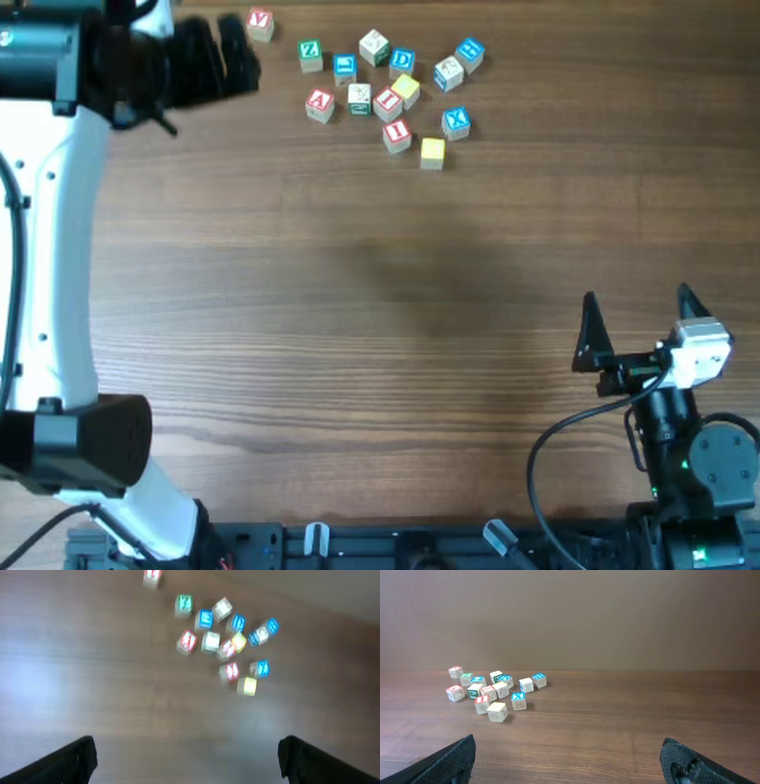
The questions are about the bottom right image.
Question for the scene: gripper goes 4 inches ahead in its facing direction — is the cubes located at (497, 711) still beyond it?

yep

Tell me the sideways offset of the cubes located at (497, 711) relative to the end effector. I need it in inches.

5.8 inches to the left

